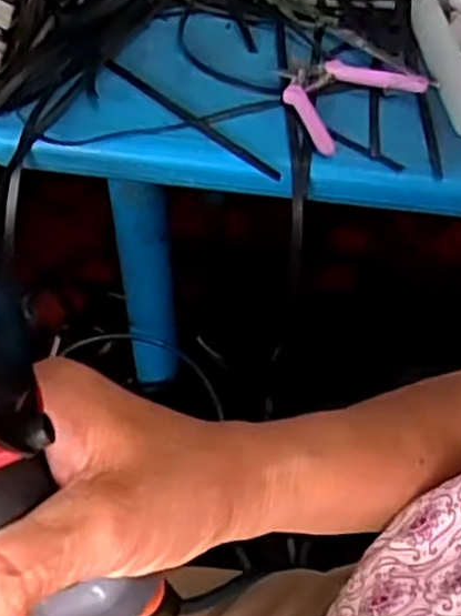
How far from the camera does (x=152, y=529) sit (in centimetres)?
24.2

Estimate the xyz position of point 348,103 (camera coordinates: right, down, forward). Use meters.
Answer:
(0.115, -0.198, 0.733)

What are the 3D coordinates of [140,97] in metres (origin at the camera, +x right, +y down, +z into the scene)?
(-0.084, -0.197, 0.718)

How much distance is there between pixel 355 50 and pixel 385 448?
57.9 centimetres

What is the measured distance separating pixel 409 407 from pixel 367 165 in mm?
350

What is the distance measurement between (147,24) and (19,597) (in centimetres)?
71.4

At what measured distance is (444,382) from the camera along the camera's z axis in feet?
1.29

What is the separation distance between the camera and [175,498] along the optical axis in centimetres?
24.8

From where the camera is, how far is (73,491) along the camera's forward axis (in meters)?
0.24

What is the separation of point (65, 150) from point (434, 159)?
32.6 centimetres

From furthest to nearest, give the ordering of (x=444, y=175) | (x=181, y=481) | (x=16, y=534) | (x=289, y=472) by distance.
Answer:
(x=444, y=175) → (x=289, y=472) → (x=181, y=481) → (x=16, y=534)

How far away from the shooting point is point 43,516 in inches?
9.15

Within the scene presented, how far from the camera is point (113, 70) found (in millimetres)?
744

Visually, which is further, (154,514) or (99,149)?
(99,149)

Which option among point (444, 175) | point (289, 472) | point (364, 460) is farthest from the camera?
point (444, 175)

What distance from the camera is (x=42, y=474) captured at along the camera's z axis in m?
0.25

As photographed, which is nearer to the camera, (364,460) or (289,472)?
(289,472)

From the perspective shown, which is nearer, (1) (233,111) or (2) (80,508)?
(2) (80,508)

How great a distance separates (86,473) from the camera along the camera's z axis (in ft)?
0.81

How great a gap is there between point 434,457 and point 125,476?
0.502 ft

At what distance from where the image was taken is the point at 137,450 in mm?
251

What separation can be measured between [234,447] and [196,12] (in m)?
0.68

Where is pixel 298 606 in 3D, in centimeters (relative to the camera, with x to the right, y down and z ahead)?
(4.0, 17.4, 45.2)
